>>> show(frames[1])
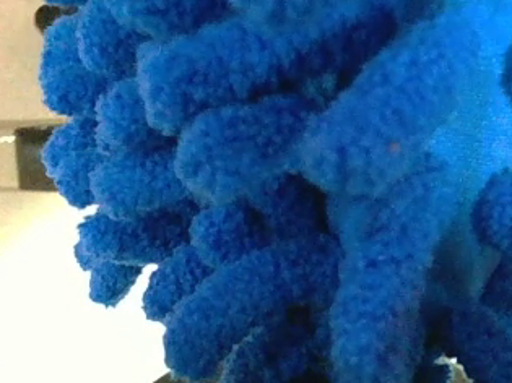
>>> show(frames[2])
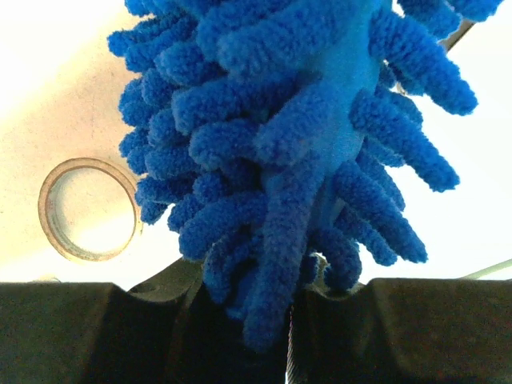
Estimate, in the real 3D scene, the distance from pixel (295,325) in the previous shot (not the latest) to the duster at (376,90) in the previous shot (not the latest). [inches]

Roughly 1.3 inches

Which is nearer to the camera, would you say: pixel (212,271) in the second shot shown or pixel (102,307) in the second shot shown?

Pixel (102,307) in the second shot shown

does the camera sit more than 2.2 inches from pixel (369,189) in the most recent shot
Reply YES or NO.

YES

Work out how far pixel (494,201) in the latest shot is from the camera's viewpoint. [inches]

Roughly 9.2 inches

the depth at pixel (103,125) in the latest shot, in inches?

Roughly 9.8 inches

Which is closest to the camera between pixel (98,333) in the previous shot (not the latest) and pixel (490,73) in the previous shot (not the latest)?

Pixel (490,73) in the previous shot (not the latest)

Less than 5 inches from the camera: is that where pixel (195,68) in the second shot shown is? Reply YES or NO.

YES

